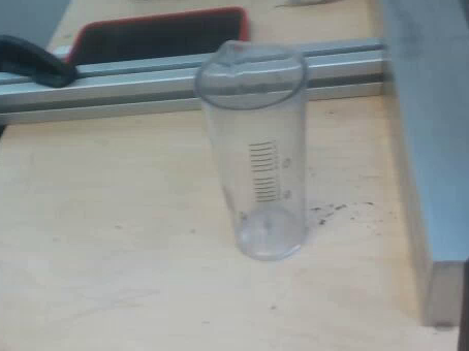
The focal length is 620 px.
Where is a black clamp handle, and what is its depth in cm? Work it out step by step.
Location: (25, 60)
Endpoints: (26, 76), (32, 43)
Size in pixels = sqrt((32 - 26)^2 + (76 - 43)^2) = 34 px
True size: about 2.6 cm
Depth = focal length * true size / size in pixels = 620 * 2.6 / 34 = 47.4 cm
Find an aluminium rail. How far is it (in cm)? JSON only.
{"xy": [102, 91], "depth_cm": 45.4}
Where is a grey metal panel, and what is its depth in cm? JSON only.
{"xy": [433, 100], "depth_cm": 34.5}
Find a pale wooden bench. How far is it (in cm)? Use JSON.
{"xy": [113, 247], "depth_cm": 37.4}
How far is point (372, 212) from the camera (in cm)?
35.8
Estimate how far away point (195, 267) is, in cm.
35.1
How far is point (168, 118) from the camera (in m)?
0.453
